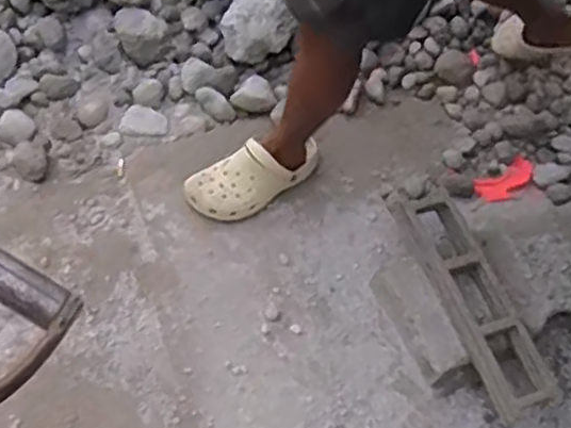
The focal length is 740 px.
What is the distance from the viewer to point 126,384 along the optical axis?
1.205 meters

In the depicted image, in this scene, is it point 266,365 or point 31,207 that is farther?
point 31,207

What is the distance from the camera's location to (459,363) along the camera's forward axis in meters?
1.208

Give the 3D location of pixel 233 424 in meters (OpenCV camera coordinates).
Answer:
(-0.083, 0.334, 1.188)

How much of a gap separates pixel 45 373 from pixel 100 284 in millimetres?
179

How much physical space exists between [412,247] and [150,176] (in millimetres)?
529

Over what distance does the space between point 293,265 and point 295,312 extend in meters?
0.094

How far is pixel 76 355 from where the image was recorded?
4.012ft

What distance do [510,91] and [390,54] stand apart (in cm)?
28.4

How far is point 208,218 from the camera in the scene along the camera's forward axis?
1379 millimetres

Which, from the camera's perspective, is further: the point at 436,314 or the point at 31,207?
the point at 31,207

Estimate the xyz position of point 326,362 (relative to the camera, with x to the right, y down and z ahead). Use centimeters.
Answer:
(6.9, 25.2, 127.3)

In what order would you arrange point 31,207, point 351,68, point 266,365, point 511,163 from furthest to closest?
point 511,163, point 31,207, point 266,365, point 351,68

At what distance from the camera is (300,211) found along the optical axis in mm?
1431

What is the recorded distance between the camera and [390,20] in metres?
1.023

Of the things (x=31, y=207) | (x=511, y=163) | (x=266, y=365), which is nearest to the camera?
(x=266, y=365)

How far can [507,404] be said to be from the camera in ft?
3.859

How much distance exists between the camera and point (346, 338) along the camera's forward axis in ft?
4.259

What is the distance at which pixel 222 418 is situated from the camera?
1.189 m

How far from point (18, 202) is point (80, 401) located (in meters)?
0.424

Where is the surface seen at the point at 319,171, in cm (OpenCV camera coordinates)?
(6.6, -8.4, 147.8)

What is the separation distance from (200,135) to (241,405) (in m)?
0.567

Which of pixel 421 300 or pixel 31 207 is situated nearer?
pixel 421 300
